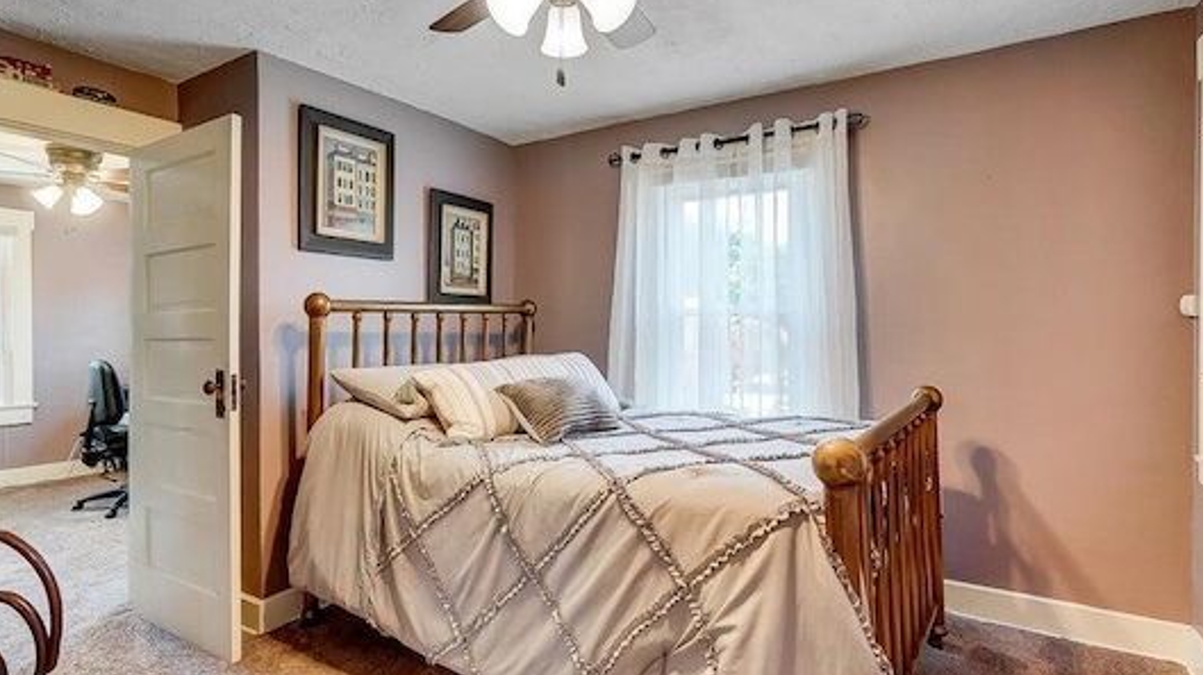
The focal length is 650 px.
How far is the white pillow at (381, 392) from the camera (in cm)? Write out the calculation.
Edge pixels: (330, 372), (428, 370)
Real size ≈ 37.2 cm
Size in pixels = √((428 - 330)² + (372 - 370)²) = 98 px
Distance from the camera = focal length × real size / size in pixels = 650 × 37.2 / 98 = 246.7 cm
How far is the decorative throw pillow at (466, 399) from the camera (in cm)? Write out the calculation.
Edge pixels: (414, 377), (519, 426)
Real size ≈ 42.6 cm
Size in pixels = √((519 - 414)² + (426 - 377)²) = 116 px
Distance from the camera = focal length × real size / size in pixels = 650 × 42.6 / 116 = 238.7 cm
